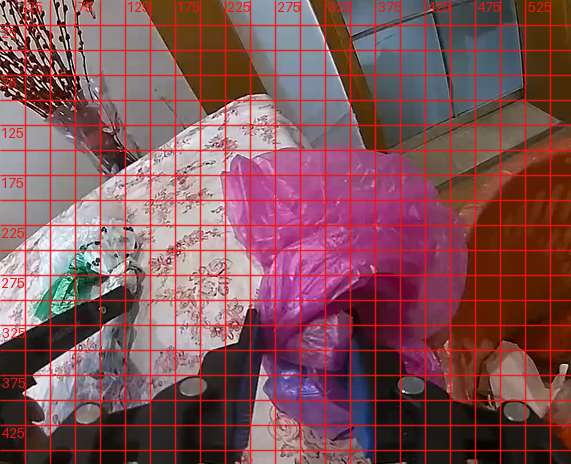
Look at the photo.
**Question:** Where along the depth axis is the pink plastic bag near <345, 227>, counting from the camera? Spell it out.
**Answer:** Eleven centimetres

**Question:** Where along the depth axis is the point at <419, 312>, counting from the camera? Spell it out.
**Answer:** Twelve centimetres

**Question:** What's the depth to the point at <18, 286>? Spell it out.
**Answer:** Forty centimetres

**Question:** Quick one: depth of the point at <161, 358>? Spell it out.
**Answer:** Twenty-one centimetres

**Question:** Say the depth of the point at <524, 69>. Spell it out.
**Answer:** One hundred twenty-five centimetres

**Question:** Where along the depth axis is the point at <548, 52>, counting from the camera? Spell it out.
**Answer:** One hundred three centimetres

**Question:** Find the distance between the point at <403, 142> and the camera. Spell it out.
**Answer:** One hundred forty-two centimetres

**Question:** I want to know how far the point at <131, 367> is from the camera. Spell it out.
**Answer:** Twenty-two centimetres

